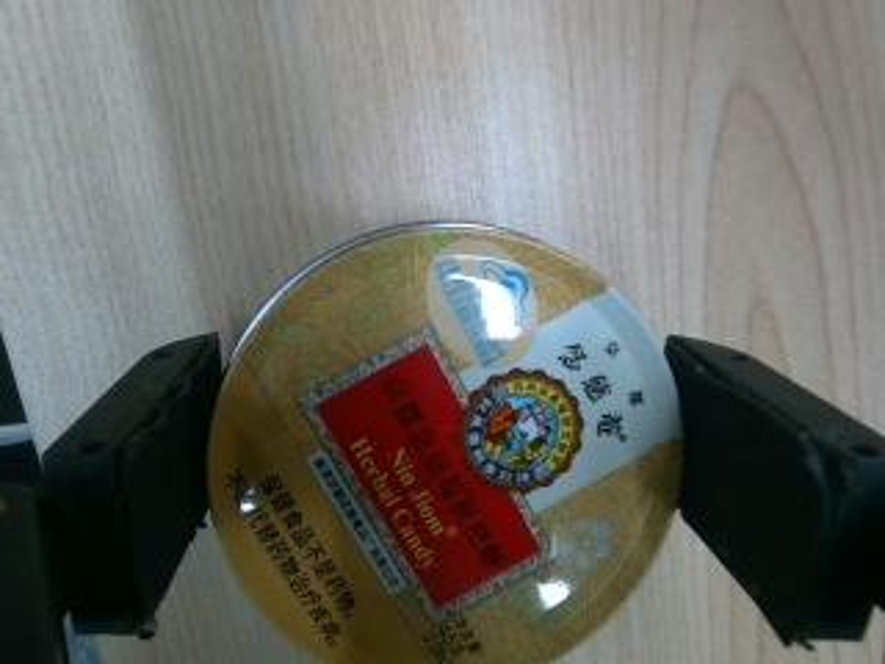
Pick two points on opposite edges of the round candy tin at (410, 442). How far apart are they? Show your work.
Real span ≈ 6.0 cm
Opposite edges: (211, 442), (678, 442)
Span in pixels = 678 - 211 = 467 px
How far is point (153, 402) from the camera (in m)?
0.071
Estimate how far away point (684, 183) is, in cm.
10.7
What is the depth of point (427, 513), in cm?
8.7
